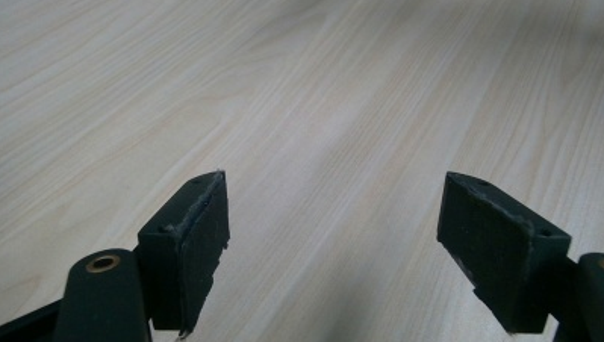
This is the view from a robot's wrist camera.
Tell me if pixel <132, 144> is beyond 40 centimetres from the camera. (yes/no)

No

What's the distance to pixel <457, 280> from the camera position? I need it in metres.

The camera is 0.140 metres from pixel <457, 280>.

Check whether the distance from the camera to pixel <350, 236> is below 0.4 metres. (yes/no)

Yes

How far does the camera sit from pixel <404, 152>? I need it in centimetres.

Maybe 17.8 centimetres.

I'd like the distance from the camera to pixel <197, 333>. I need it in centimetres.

I'd estimate 13.2 centimetres.

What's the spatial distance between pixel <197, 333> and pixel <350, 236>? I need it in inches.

Roughly 3.0 inches.

